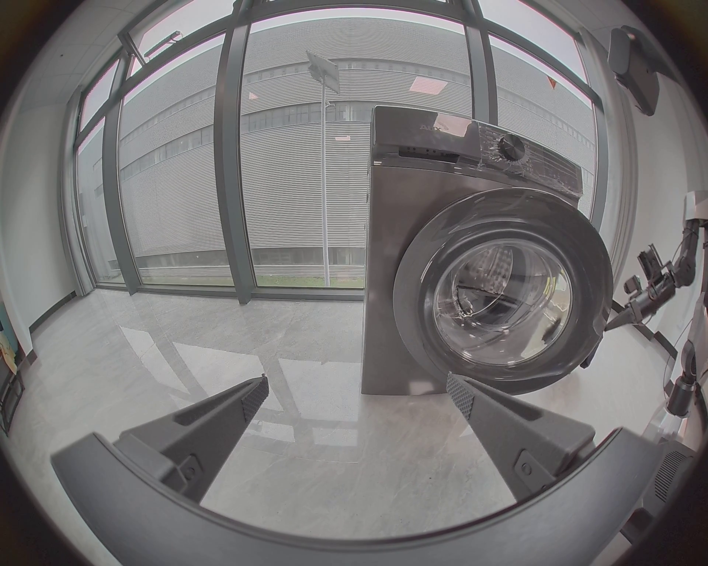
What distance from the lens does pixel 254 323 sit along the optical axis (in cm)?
102.7

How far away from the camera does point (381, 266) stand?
42.0 centimetres

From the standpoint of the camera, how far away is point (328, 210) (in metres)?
1.08

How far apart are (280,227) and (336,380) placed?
0.93 meters

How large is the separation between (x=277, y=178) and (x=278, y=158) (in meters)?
0.12

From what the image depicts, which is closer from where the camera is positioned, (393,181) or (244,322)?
(393,181)

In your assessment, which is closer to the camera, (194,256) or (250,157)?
(250,157)

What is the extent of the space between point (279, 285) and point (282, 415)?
923mm

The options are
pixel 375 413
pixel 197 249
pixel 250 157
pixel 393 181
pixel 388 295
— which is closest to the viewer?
pixel 393 181

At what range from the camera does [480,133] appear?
27.6cm

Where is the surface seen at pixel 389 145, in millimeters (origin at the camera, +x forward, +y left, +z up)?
(302, -65, 251)

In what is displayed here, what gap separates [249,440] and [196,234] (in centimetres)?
134.1

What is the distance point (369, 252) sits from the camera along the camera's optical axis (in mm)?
413

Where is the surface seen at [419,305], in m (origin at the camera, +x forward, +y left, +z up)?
(0.431, -0.152, -0.053)

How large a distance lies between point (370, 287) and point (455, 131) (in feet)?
1.23

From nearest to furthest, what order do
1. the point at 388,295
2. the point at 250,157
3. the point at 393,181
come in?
the point at 393,181, the point at 388,295, the point at 250,157

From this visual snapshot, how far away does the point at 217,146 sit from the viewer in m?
0.78

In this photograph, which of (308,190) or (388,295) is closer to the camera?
(388,295)

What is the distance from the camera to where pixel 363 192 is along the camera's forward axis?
1.03 meters

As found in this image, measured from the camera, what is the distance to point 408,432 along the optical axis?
0.51 m

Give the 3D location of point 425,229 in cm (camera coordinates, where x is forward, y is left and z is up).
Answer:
(34.2, -13.5, 10.1)

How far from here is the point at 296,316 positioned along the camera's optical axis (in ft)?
3.62

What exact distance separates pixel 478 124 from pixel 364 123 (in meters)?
0.82
